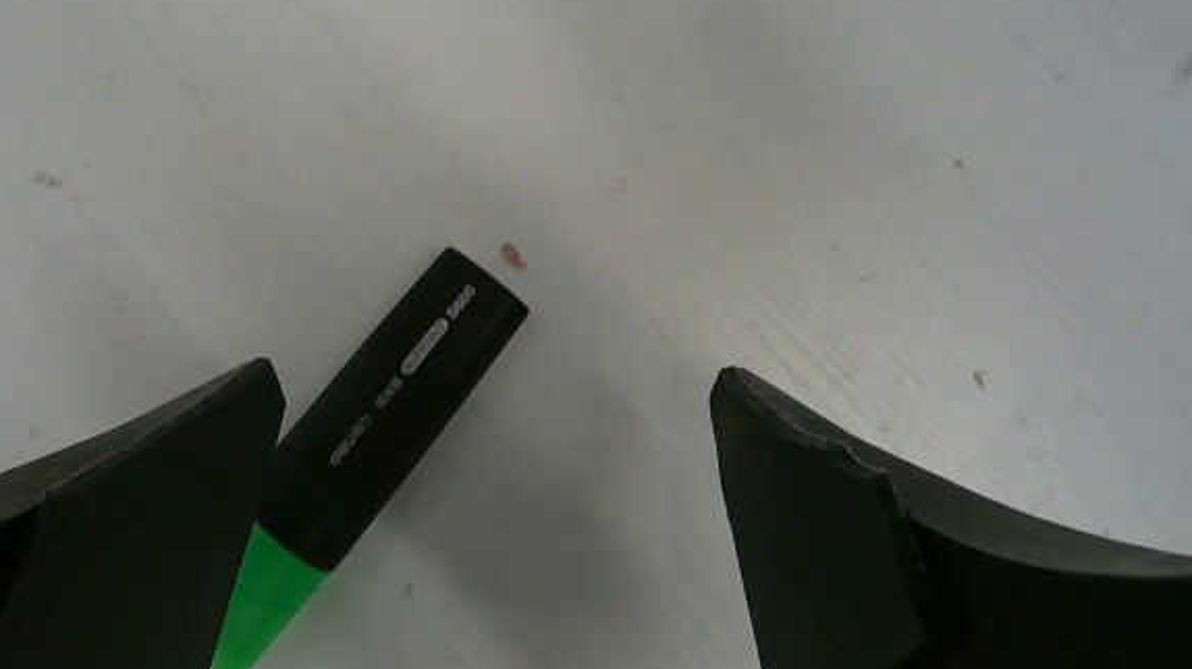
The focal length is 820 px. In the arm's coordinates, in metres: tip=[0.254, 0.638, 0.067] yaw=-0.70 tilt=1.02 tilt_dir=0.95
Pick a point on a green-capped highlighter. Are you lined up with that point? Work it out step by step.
Green-capped highlighter: pixel (387, 420)
Going straight down, the gripper lands at: (520, 390)
Offset right in the picture ≈ -0.027 m
Offset up in the picture ≈ -0.007 m
Picture right, in the arm's axes = (cos(yaw), sin(yaw)) = (cos(-0.70), sin(-0.70)) = (0.765, -0.644)
Picture up, in the arm's axes = (-sin(yaw), cos(yaw)) = (0.644, 0.765)
Move = offset right * picture right + offset up * picture up = -0.027 * (0.765, -0.644) + (-0.007) * (0.644, 0.765) = (-0.025, 0.012) m
Goal = tip + move = (0.254, 0.638) + (-0.025, 0.012) = (0.229, 0.650) m
Length of the move = sqrt((-0.025)^2 + 0.012^2) = 0.028 m
Lined up (within 0.02 m)? 0.028 >= 0.02, so no
